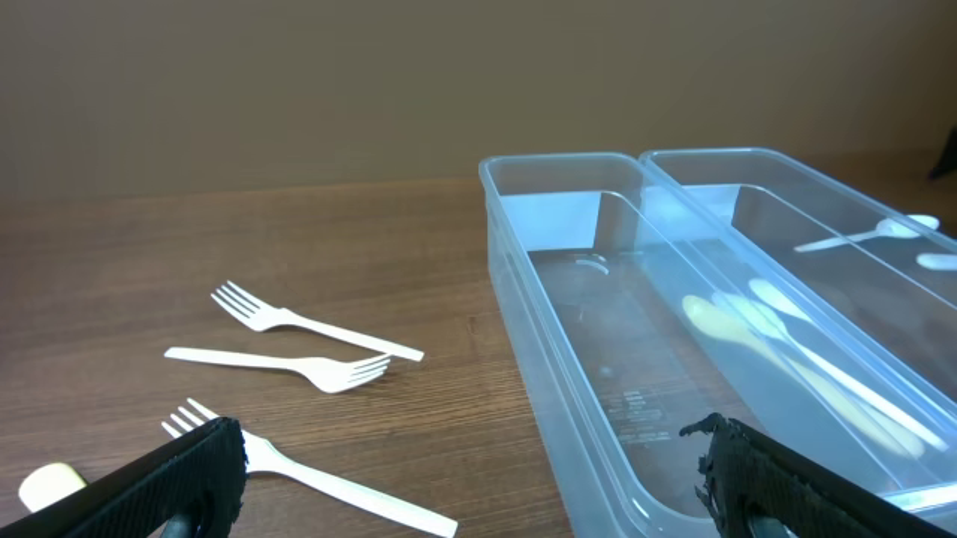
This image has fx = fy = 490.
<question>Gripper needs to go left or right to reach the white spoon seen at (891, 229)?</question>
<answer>Right</answer>
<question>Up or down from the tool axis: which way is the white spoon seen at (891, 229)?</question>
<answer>Down</answer>
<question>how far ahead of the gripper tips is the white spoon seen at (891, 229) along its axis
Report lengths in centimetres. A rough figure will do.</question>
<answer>Approximately 23cm</answer>
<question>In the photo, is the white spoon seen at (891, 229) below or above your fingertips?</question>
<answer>Above</answer>
